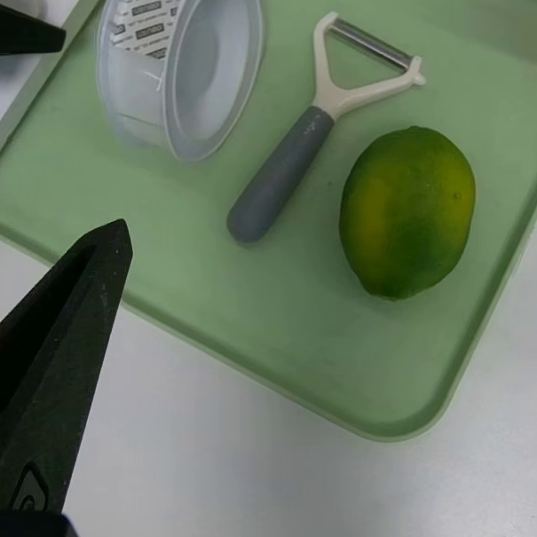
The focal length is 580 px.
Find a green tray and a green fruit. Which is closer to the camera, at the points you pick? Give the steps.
Green tray: pixel (359, 354), depth: about 31.3 cm
Green fruit: pixel (410, 185), depth: about 25.8 cm
Comparison: 25.8 < 31.3
Closer: green fruit
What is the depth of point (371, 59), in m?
0.338
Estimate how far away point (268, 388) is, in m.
0.319
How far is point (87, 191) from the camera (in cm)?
35.3
